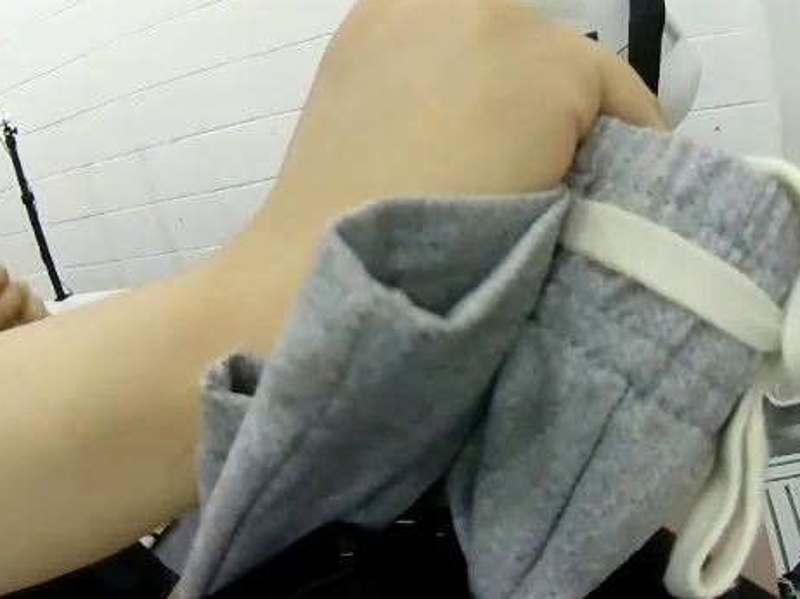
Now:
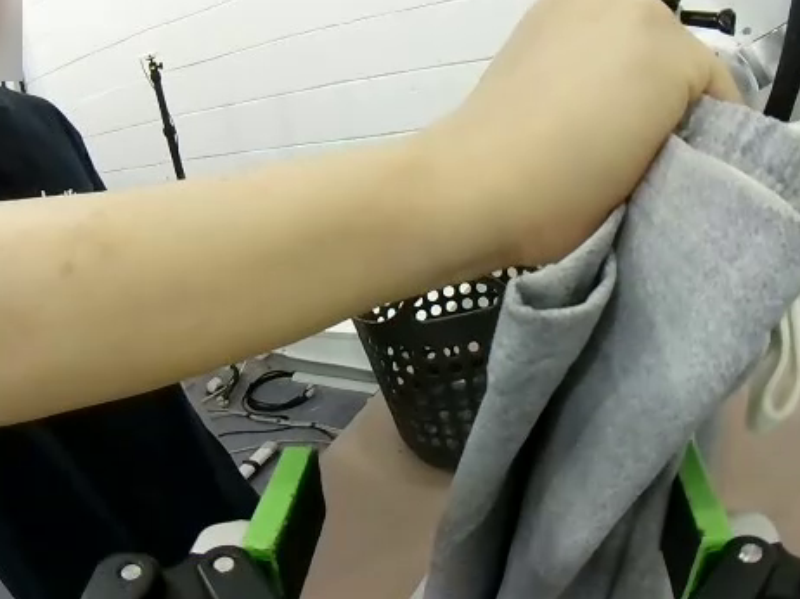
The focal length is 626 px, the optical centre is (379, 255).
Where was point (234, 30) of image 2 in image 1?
[90, 87]
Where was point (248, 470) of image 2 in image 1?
[148, 541]
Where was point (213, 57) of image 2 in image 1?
[70, 117]
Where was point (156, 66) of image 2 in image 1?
[11, 131]
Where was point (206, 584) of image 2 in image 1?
on the gripper
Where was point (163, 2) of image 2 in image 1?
[18, 62]
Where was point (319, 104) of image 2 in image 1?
[179, 158]
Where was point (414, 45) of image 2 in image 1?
[271, 90]
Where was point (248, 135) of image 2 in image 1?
[110, 195]
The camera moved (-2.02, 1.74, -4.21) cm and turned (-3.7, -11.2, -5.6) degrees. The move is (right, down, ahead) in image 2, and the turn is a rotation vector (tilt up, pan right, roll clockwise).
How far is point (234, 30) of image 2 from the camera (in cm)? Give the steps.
Same point in image 1: (90, 87)
Lens distortion: too large to triangulate
Depth ≈ 202.5 cm
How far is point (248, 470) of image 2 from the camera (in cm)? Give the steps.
Same point in image 1: (148, 541)
Lens distortion: too large to triangulate
Depth ≈ 198.3 cm
